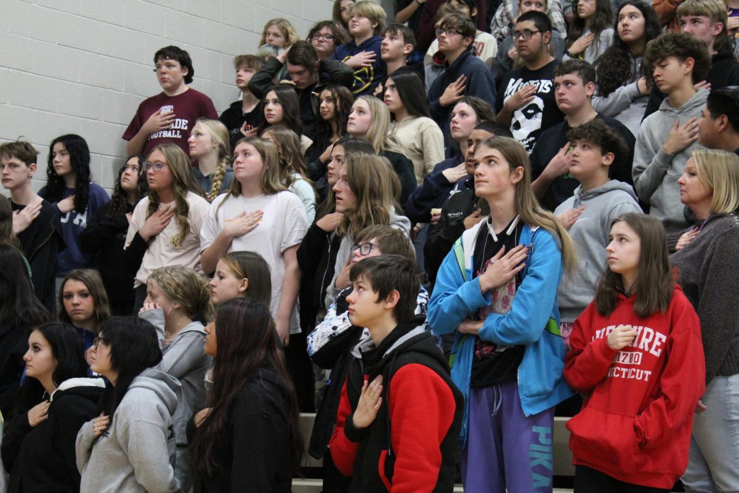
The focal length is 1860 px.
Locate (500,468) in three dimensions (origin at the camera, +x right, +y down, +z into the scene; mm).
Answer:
(479, 806, 6770)

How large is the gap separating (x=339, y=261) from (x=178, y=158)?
2425 millimetres

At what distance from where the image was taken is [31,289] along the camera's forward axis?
33.1ft

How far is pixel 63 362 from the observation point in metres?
8.70

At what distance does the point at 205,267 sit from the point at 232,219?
299 mm

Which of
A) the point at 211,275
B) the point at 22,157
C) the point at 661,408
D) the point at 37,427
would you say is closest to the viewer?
the point at 661,408

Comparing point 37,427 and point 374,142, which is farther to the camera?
point 374,142

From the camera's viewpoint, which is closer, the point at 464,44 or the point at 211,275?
the point at 211,275

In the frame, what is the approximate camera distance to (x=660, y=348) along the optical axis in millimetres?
6395

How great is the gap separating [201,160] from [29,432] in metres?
4.73

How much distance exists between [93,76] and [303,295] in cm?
555

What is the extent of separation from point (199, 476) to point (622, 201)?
2343 millimetres

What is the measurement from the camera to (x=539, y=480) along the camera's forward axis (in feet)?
21.5

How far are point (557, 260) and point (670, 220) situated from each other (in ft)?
7.84

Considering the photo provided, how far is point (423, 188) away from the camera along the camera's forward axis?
10.5m

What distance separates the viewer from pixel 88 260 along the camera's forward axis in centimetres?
1280

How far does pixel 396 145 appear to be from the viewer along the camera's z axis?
1143 centimetres

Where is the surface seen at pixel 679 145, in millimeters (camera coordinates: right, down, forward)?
(1520, -496, 9109)

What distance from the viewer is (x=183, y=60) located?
594 inches

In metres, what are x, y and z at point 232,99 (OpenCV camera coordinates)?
(-1.28, -1.37, 17.36)

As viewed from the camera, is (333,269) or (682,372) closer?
(682,372)

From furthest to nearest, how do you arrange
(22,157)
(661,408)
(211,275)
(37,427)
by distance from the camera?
(22,157)
(211,275)
(37,427)
(661,408)

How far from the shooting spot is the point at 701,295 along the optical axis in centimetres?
693
